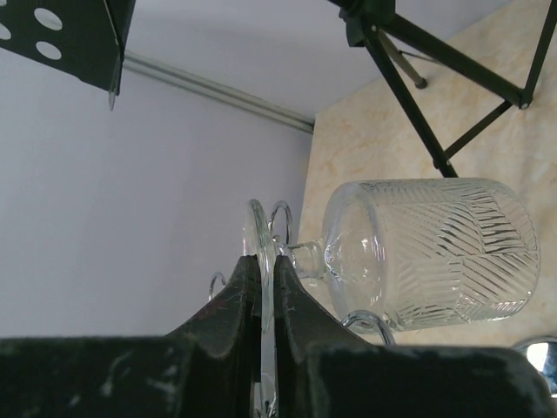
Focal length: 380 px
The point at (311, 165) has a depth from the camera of 90.7 centimetres.
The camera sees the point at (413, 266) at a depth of 13.6 centimetres.
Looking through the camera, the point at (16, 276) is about 67.8 centimetres away.
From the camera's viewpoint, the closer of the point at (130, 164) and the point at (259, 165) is the point at (130, 164).
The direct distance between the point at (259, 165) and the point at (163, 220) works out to 26.8 centimetres.
